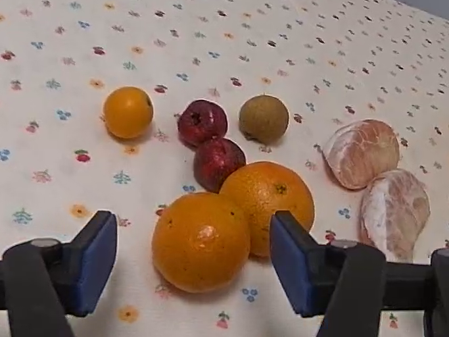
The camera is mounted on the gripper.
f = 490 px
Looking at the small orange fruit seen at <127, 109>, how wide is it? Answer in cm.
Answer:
2.4 cm
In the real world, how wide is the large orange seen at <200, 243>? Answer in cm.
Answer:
3.7 cm
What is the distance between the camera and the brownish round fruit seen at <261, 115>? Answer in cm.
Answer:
26.7 cm
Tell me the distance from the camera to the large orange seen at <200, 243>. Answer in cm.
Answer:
17.3 cm
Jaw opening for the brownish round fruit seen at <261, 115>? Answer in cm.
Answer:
2.8 cm
